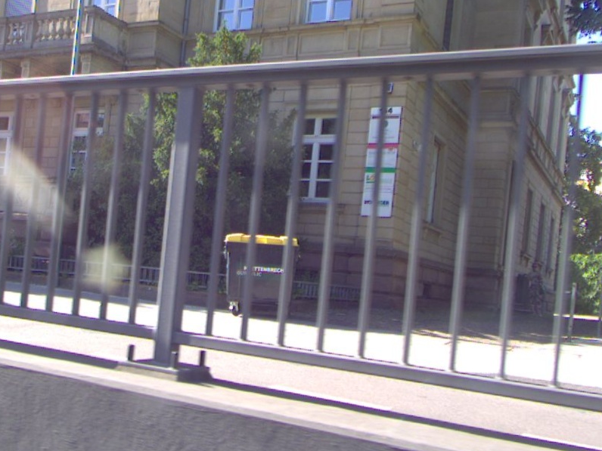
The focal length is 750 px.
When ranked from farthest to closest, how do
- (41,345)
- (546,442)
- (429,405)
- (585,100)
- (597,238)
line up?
(597,238)
(41,345)
(429,405)
(546,442)
(585,100)

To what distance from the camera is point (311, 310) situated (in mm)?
14108

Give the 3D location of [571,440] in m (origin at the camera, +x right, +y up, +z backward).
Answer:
(1.86, -1.45, -5.45)

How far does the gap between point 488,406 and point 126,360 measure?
3.29 metres

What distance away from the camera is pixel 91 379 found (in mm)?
5746

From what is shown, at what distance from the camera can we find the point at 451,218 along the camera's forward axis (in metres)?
21.1

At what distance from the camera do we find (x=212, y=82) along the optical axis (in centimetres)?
248

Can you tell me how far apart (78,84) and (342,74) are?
3.26ft

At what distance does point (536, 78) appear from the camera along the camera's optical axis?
2.12m

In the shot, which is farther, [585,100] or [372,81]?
[372,81]

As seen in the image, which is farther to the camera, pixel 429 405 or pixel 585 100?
pixel 429 405

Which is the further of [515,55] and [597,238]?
[597,238]

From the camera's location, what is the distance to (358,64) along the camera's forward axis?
7.47ft

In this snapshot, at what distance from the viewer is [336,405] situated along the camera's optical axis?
5807 mm

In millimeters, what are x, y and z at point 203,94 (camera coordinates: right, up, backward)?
(-335, 427, -2531)

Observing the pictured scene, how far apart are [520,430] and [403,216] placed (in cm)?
1123

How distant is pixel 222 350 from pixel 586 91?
1239 millimetres

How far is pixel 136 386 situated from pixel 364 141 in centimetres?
1186

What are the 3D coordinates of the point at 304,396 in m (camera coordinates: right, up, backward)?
(0.02, -1.33, -6.02)

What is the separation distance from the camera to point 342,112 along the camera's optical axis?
231 cm

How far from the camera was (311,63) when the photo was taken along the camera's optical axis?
7.55 feet

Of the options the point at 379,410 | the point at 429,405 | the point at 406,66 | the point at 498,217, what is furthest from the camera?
the point at 498,217

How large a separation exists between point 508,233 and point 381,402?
18.7 metres
